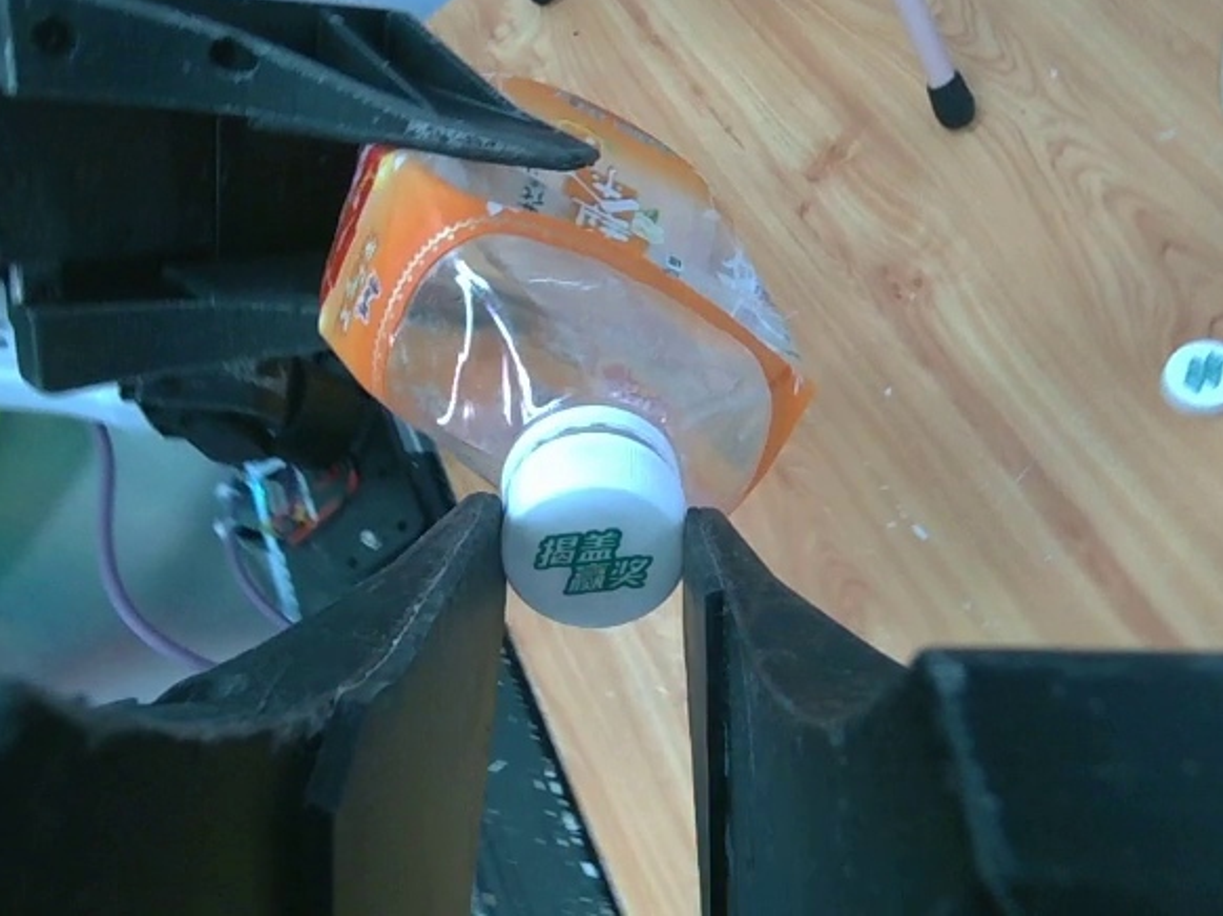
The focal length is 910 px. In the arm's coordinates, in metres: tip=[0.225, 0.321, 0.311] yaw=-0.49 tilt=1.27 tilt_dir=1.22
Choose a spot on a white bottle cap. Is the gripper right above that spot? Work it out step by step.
White bottle cap: at (595, 507)
Spot straight below the gripper: (593, 515)
Gap right in the picture ~ 0.007 m
Gap up in the picture ~ -0.003 m
Picture right, in the arm's axes = (cos(yaw), sin(yaw)) = (cos(-0.49), sin(-0.49)) = (0.882, -0.471)
Picture up, in the arm's axes = (-sin(yaw), cos(yaw)) = (0.471, 0.882)
Move = gap right * picture right + gap up * picture up = 0.007 * (0.882, -0.471) + (-0.003) * (0.471, 0.882) = (0.005, -0.006) m
New position = tip + move = (0.225, 0.321) + (0.005, -0.006) = (0.230, 0.315) m
Length of the move = sqrt(0.005**2 + (-0.006)**2) = 0.008 m
Lined up (within 0.02 m)? 0.008 < 0.02, so yes
